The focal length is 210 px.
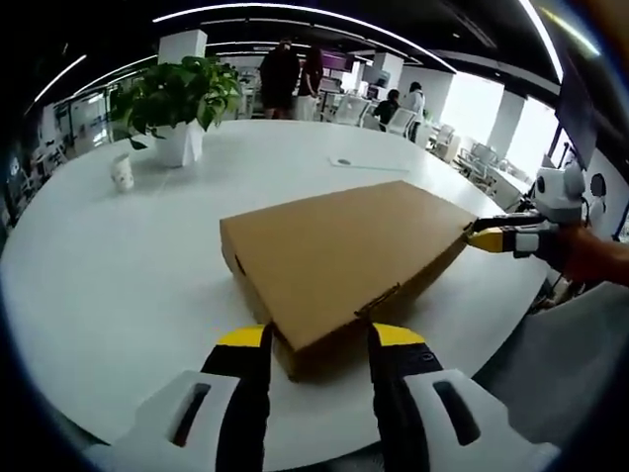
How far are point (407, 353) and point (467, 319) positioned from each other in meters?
0.276

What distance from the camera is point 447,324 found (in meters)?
0.242

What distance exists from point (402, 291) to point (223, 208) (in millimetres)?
338

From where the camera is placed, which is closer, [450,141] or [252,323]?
[252,323]

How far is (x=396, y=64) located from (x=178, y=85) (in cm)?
705.6

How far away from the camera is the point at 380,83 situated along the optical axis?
3.123m

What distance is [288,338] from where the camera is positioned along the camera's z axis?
10.2 cm

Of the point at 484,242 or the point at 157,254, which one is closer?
the point at 484,242

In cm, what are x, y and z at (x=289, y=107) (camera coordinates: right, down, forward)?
(-35.9, -175.2, 246.6)

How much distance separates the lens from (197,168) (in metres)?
0.476

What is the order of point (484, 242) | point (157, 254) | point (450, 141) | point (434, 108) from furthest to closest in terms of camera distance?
1. point (434, 108)
2. point (450, 141)
3. point (157, 254)
4. point (484, 242)

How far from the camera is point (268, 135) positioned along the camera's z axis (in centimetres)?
74.2

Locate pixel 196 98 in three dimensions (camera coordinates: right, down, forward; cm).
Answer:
(-27.2, -31.0, 34.3)

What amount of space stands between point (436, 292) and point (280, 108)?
286.5 centimetres

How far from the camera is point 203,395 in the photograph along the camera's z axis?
48 mm

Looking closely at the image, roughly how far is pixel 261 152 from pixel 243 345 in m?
0.598

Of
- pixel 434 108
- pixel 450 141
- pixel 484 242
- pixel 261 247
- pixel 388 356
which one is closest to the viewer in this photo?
pixel 388 356

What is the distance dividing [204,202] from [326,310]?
14.05 inches

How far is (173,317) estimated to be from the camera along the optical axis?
7.90 inches

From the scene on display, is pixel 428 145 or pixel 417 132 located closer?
pixel 417 132

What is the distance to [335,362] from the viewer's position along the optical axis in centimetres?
19.8

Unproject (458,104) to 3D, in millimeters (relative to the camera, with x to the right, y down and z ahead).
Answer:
(3710, -3445, 3678)

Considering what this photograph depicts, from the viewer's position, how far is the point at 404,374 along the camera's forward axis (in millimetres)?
61
